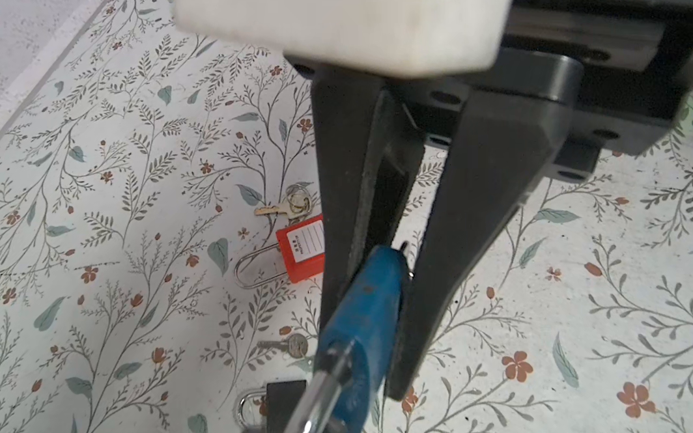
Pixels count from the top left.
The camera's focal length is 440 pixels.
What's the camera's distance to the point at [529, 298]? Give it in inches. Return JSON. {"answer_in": 12.9}
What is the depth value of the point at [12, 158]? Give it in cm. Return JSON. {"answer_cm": 46.3}
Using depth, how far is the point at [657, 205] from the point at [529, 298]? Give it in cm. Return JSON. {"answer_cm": 12.0}
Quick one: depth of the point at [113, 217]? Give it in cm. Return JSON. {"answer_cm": 40.2}
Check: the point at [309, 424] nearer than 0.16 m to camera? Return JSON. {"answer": true}
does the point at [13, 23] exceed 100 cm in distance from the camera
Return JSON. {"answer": false}
